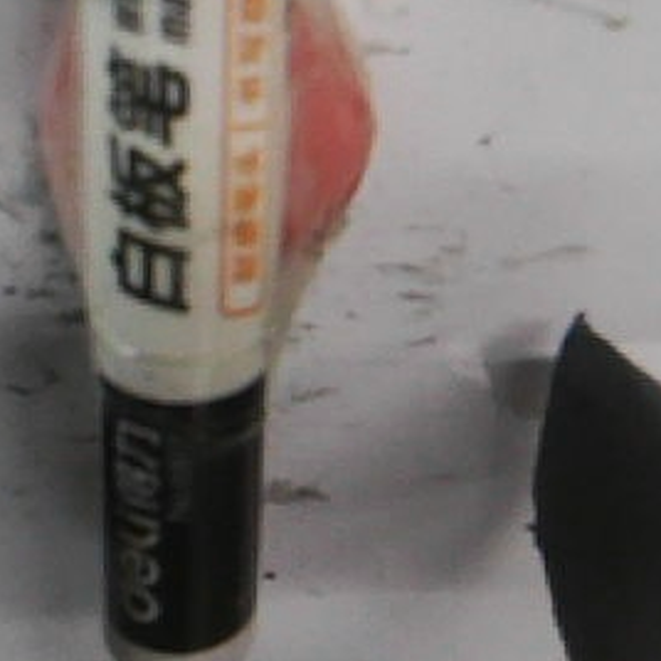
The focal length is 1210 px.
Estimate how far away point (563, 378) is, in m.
0.111
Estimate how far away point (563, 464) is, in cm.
11.0
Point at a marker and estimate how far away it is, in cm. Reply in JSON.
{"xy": [183, 50], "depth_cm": 7.9}
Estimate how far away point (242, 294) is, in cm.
8.9
